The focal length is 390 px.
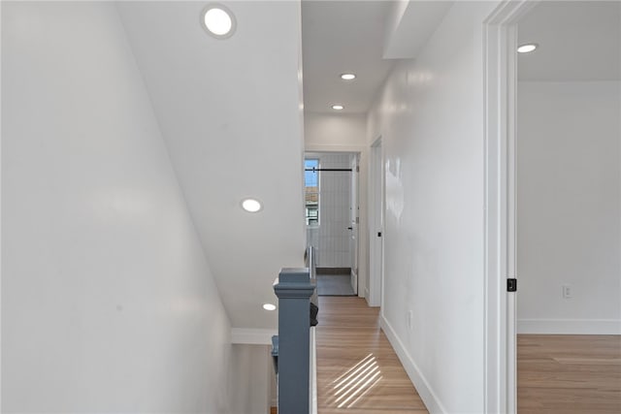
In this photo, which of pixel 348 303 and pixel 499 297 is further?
pixel 348 303

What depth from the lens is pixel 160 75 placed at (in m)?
1.82

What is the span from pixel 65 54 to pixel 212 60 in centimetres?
67

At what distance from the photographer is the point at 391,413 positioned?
8.11 ft

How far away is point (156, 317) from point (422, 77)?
225 cm

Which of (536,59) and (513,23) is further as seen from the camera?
(536,59)

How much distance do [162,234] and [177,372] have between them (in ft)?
2.71

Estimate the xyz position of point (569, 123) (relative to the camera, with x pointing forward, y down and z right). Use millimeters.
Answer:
(3752, -797, 2470)

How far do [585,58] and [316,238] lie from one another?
16.9 feet

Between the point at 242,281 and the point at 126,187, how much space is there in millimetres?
1577

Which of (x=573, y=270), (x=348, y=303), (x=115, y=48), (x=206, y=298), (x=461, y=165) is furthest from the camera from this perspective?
(x=348, y=303)

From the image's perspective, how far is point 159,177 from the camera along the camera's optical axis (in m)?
1.99

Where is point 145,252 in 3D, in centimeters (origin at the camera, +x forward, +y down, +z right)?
(179, 21, -75)

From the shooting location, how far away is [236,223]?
2.54 m

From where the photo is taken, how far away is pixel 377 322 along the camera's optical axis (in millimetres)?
4352

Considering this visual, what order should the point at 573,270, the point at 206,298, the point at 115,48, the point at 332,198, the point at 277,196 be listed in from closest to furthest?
1. the point at 115,48
2. the point at 277,196
3. the point at 206,298
4. the point at 573,270
5. the point at 332,198

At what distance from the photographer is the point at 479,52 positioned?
1.76 m

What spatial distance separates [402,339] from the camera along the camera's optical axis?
10.8 feet

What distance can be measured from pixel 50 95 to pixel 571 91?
4219 mm

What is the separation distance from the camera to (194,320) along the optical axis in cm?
253

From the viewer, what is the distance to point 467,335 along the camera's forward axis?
75.6 inches

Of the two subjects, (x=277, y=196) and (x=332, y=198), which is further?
(x=332, y=198)

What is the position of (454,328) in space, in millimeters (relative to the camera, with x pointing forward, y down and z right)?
(2096, 647, 769)
